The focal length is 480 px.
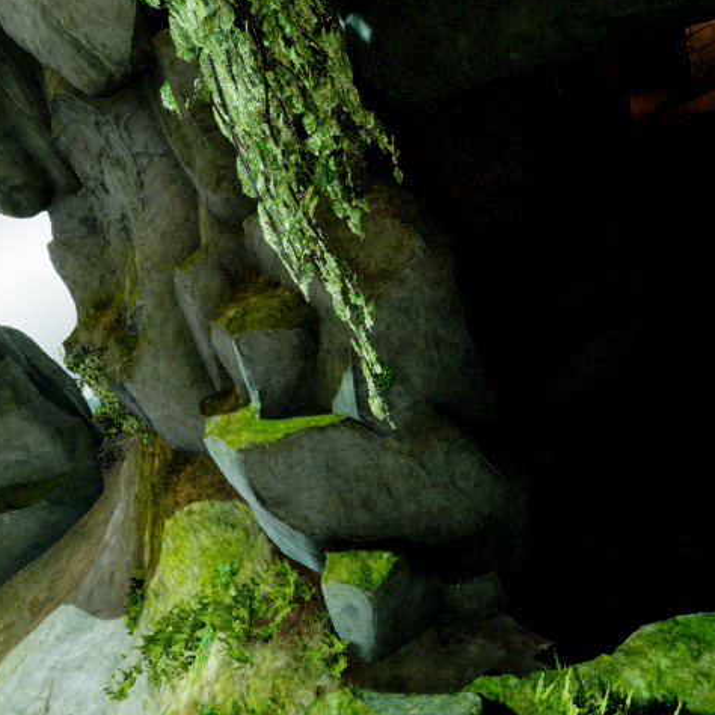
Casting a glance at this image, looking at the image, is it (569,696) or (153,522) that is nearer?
(569,696)

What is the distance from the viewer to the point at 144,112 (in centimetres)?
705

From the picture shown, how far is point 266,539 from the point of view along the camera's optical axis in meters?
7.28

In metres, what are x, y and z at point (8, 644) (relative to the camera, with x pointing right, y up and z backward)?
(-7.08, -5.84, -10.18)

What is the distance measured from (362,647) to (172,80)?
716 cm

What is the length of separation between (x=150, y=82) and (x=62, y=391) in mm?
12141

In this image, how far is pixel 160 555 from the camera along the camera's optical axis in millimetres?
8257

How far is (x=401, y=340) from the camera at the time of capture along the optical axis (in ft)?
16.7

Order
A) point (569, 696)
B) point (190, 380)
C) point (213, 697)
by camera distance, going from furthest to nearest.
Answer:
point (190, 380) > point (213, 697) > point (569, 696)

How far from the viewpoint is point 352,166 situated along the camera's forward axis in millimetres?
5593

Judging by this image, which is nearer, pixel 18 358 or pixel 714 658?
pixel 714 658

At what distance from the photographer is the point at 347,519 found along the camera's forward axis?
570 centimetres

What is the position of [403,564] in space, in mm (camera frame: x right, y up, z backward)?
(515, -2271, -5296)

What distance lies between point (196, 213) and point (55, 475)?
380 inches

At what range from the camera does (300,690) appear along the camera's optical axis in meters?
5.51

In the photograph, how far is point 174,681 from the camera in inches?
278

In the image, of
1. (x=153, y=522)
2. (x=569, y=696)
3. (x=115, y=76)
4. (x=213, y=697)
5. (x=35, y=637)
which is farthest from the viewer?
(x=35, y=637)

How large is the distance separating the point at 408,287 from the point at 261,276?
232cm

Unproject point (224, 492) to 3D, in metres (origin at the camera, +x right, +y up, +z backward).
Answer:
(-2.08, -2.11, -7.70)

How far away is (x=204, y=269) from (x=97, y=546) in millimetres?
8476

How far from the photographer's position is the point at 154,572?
8.43m

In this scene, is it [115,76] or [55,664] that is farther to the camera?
[55,664]

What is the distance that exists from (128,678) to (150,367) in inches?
188
